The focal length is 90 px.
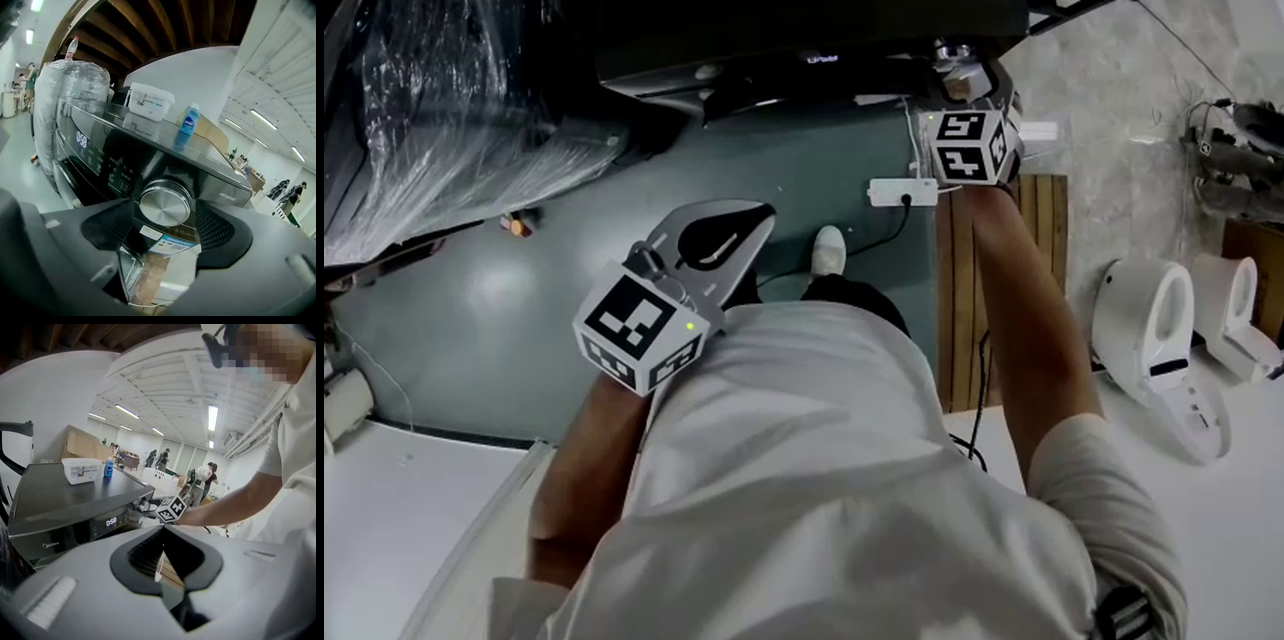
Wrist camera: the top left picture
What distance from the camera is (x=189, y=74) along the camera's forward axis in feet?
3.57

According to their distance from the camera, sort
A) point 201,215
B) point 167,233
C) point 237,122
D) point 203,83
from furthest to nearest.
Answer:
point 237,122 → point 203,83 → point 167,233 → point 201,215

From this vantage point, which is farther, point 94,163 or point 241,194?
point 94,163

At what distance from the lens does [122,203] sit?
0.235 feet

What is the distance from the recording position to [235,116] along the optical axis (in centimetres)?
371.0

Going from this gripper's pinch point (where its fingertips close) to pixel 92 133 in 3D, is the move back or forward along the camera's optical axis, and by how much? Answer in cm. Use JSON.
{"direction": "forward", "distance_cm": 2.2}

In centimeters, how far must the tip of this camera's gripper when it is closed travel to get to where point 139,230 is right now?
10.5

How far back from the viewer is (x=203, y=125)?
803 mm

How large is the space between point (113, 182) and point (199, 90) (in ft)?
5.38

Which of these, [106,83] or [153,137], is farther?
[106,83]

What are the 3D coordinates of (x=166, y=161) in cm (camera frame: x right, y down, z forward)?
(0.9, 0.4, 10.3)

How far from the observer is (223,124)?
182.10 inches

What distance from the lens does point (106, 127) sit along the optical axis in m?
0.12

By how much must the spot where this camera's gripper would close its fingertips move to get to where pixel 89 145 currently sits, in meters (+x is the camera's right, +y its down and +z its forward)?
(-0.117, -0.070, 0.030)

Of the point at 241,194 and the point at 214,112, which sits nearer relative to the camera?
the point at 241,194

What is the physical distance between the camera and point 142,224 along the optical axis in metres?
0.14

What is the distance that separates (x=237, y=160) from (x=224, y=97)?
17.179 feet

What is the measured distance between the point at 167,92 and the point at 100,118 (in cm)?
23.5

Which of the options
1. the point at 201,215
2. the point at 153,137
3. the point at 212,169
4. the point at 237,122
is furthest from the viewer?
the point at 237,122

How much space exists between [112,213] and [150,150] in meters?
0.07

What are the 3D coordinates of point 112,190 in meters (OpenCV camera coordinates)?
(-0.074, 0.053, 0.141)

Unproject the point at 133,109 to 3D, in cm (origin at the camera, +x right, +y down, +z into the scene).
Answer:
(-9.0, -17.5, 31.1)

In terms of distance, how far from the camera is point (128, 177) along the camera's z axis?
0.12m

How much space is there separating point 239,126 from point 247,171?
272.2cm

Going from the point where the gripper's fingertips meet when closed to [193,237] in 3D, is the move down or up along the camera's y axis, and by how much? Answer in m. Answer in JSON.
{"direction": "down", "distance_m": 0.089}

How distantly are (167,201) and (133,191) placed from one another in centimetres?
5.4

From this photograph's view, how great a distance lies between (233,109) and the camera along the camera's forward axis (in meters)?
3.24
